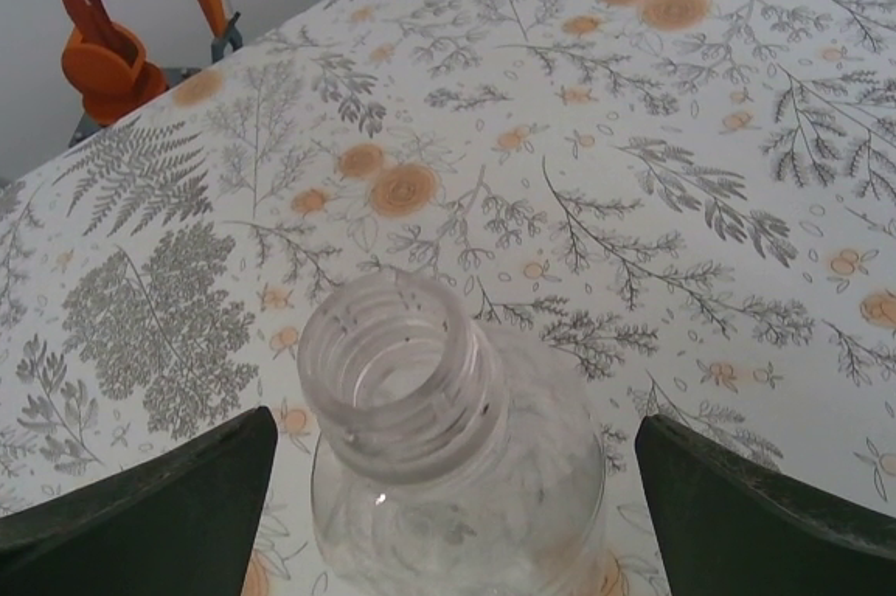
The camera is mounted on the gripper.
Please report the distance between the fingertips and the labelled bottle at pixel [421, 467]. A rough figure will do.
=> around 2 in
